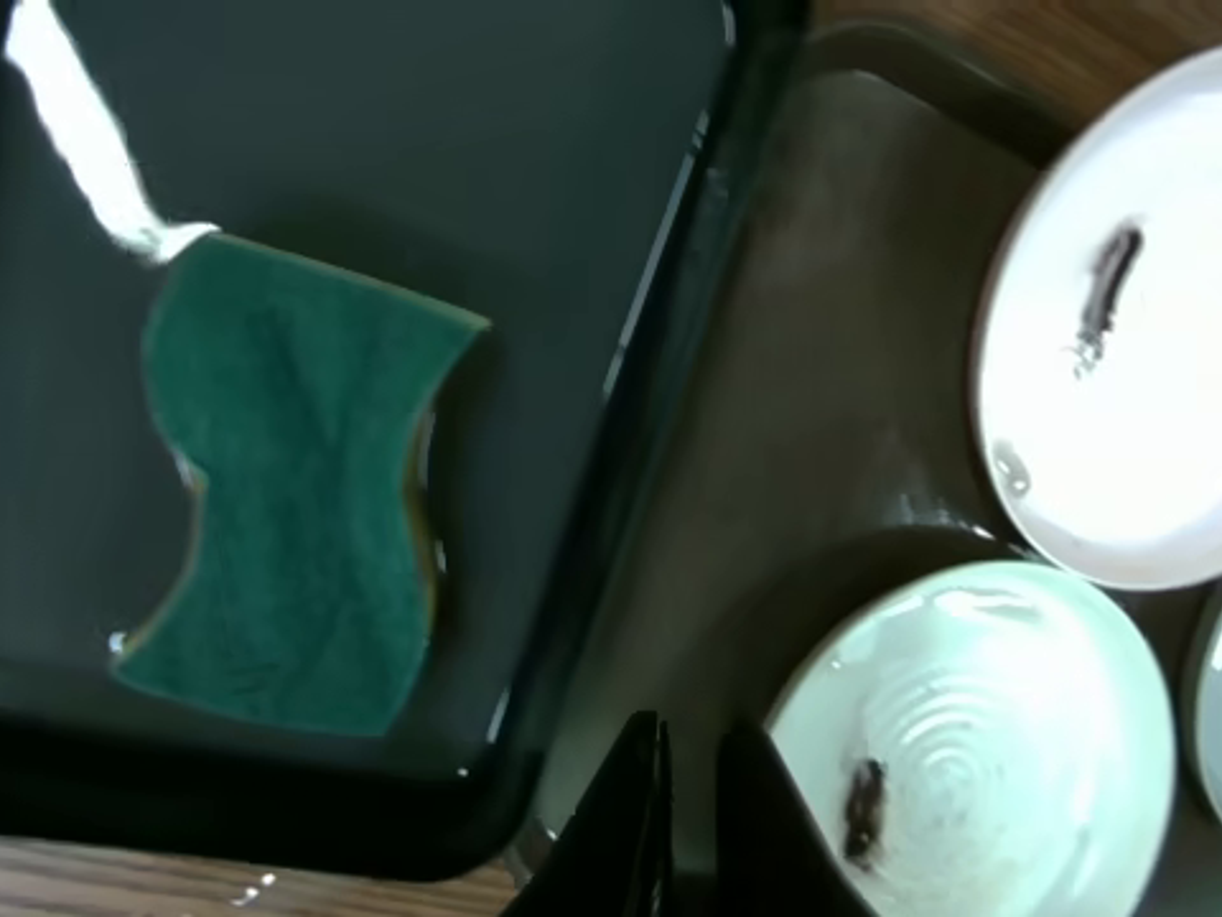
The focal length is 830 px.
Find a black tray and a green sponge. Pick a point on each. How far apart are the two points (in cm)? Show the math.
Black tray: at (462, 149), depth ≈ 22.2 cm
Green sponge: at (299, 355), depth ≈ 19.3 cm
Difference in the image plane ≈ 6.6 cm
Depth difference = 22.2 - 19.3 = 2.9 cm
Total distance = √(difference in the image plane² + depth difference²) = √(6.6² + 2.9²) = 7.2 cm
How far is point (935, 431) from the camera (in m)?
0.285
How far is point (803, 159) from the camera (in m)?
0.252
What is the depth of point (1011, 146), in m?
0.271
